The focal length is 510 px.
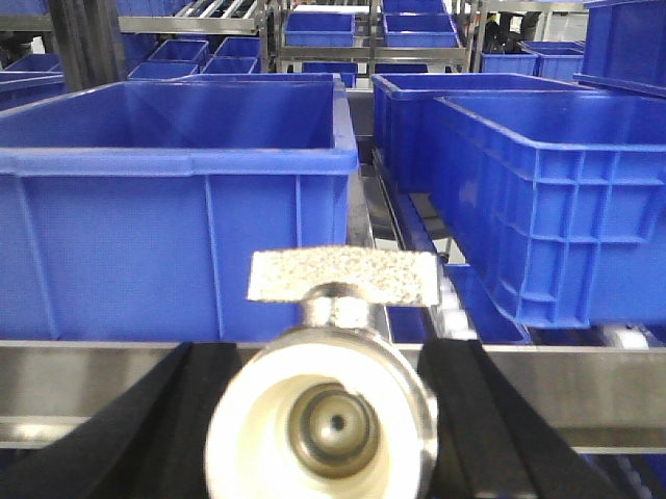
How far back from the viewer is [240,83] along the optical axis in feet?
2.522

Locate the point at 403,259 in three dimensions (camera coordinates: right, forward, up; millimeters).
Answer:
(19, 122, -8)

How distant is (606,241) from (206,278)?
0.320 metres

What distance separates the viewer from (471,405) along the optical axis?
0.086 meters

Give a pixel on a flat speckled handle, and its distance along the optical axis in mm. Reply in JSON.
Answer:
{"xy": [344, 278], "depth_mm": 101}

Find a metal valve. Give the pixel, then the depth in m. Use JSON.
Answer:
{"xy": [323, 421], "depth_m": 0.102}

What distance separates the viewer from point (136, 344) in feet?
1.253

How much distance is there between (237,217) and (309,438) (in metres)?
0.275

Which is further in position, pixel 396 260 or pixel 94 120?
pixel 94 120

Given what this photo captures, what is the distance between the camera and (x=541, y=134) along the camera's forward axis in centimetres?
78.2

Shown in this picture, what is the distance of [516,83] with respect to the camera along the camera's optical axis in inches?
38.87

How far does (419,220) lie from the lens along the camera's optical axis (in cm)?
69.5

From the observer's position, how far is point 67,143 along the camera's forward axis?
1.899 feet

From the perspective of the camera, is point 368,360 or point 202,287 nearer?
point 368,360

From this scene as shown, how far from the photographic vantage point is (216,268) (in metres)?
0.381

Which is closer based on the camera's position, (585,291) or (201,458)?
(201,458)

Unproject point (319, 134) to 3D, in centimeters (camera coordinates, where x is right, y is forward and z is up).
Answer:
(-0.3, 80.4, 14.7)

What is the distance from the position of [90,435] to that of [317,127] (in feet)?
2.449

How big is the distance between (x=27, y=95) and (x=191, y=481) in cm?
108.8
